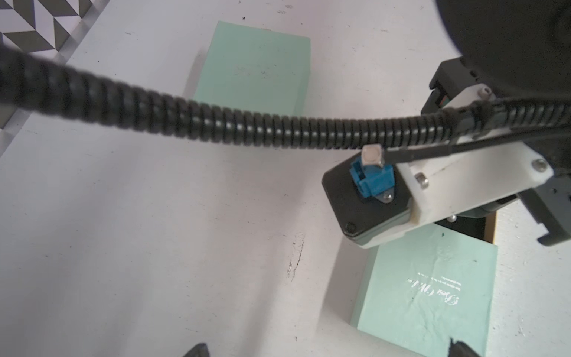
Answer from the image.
In terms of distance to the camera, between pixel (x=179, y=333) and pixel (x=190, y=208) the larger belongs to pixel (x=190, y=208).
The camera sees pixel (x=39, y=196) at a depth of 9 inches.
From where the picture was taken, pixel (x=105, y=286) is about 8 inches away.
The depth at pixel (x=26, y=3) is 11 inches.
Between pixel (x=542, y=151) and pixel (x=427, y=265), the one that lies farther from the camera is pixel (x=427, y=265).
